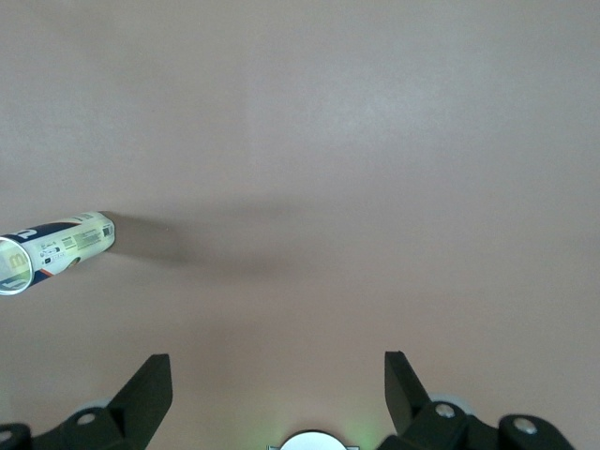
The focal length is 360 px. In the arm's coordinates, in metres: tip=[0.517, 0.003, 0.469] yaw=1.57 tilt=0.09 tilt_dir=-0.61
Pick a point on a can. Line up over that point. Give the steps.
Can: pixel (38, 252)
Going straight down, the gripper lands at: (308, 208)
Error right in the picture ≈ -0.340 m
Error up in the picture ≈ -0.027 m
Picture right, in the arm's axes = (cos(yaw), sin(yaw)) = (cos(1.57), sin(1.57)) = (0.001, 1.000)
Picture up, in the arm's axes = (-sin(yaw), cos(yaw)) = (-1.000, 0.001)
Move = error right × picture right + error up × picture up = -0.340 × (0.001, 1.000) + (-0.027) × (-1.000, 0.001) = (0.027, -0.340) m
New position = tip + move = (0.517, 0.003) + (0.027, -0.340) = (0.544, -0.337) m
Length of the move = √(0.027² + (-0.340)²) = 0.341 m
Lined up already (within 0.02 m)? 0.341 ≥ 0.02, so no
